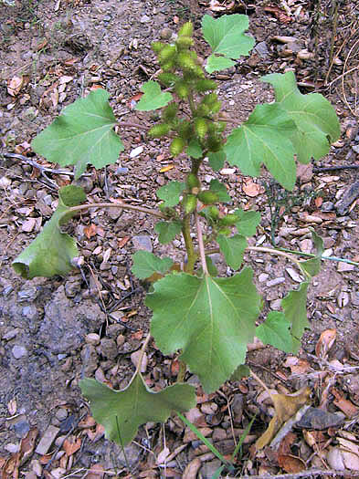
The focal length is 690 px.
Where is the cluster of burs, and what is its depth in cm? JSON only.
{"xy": [189, 92], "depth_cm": 61.5}
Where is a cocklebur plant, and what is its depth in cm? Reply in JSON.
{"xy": [185, 212], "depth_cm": 63.8}
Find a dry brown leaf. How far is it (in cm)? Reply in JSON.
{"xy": [283, 412], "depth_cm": 65.8}
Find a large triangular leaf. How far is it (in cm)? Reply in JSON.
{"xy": [205, 321], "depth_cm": 59.8}
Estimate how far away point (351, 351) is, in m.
0.758
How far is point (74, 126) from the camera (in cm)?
64.5
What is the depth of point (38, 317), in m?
0.815
